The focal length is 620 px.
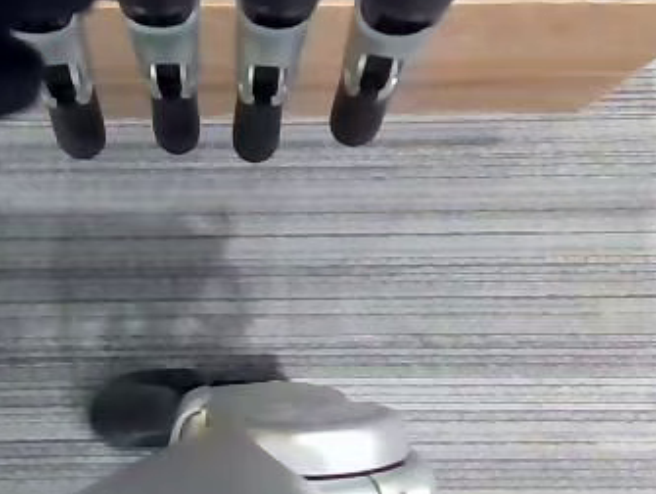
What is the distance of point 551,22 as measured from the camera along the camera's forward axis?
504 mm

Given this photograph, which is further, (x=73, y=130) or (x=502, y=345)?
(x=502, y=345)

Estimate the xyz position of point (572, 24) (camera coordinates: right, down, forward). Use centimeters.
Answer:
(17.8, -16.6, 51.3)

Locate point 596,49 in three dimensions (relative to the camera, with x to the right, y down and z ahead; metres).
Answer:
(0.211, -0.160, 0.560)

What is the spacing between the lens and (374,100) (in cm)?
19.5

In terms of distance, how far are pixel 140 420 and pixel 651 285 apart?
0.485m

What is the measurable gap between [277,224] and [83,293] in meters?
0.195

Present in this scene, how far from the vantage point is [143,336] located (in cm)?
55.2

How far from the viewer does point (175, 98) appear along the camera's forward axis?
185 mm

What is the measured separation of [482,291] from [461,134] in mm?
154

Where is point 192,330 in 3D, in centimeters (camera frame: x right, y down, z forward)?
(-12.5, 7.8, 56.6)

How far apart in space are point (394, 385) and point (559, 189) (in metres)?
0.247

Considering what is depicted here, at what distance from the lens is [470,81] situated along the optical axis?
23.13 inches

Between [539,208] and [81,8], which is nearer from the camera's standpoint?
[81,8]

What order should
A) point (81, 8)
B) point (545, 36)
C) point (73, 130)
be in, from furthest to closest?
point (545, 36), point (73, 130), point (81, 8)

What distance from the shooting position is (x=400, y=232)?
622mm

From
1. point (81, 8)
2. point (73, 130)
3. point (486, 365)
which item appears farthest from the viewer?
point (486, 365)

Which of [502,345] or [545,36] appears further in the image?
[502,345]

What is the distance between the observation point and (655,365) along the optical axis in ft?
2.106

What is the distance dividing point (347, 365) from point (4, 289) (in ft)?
1.060

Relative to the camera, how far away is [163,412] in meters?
0.534

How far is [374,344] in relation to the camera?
601 millimetres

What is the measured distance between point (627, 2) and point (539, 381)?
32.3 cm
